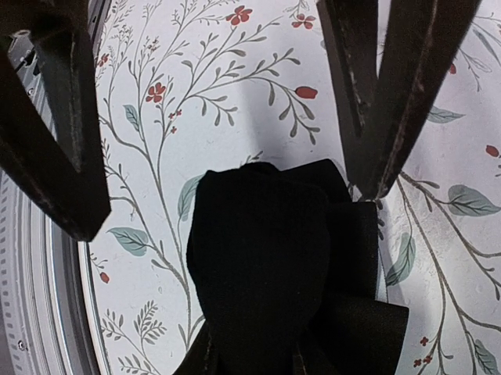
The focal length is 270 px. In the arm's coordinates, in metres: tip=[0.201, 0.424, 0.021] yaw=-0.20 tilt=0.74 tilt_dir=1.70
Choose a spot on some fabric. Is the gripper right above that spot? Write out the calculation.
Fabric: pixel (303, 310)
Where the gripper would land: (255, 321)
Error right in the picture: about 0.021 m
Error up in the picture: about 0.009 m
Picture right, in the arm's axes = (cos(yaw), sin(yaw)) = (cos(-0.20), sin(-0.20)) = (0.980, -0.199)
Picture up, in the arm's axes = (-sin(yaw), cos(yaw)) = (0.199, 0.980)
Move = error right * picture right + error up * picture up = 0.021 * (0.980, -0.199) + 0.009 * (0.199, 0.980) = (0.022, 0.005) m
New position = tip + move = (0.201, 0.424) + (0.022, 0.005) = (0.223, 0.429) m
Length of the move = sqrt(0.022^2 + 0.005^2) = 0.023 m
Lined up (within 0.02 m)? 0.023 >= 0.02, so no
